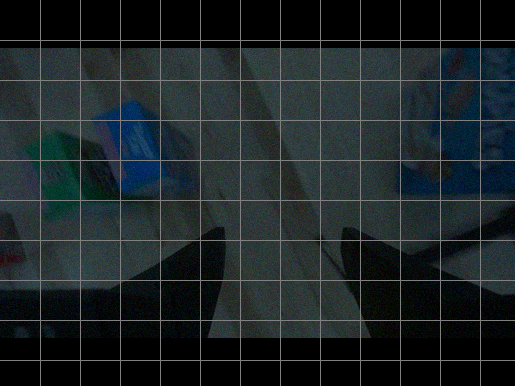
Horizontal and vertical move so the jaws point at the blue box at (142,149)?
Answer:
11.1 cm to the left, 1.4 cm up
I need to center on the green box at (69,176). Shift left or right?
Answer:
left
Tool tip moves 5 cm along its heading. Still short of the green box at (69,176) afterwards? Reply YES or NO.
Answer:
YES
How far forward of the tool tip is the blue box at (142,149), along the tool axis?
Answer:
around 12.1 cm
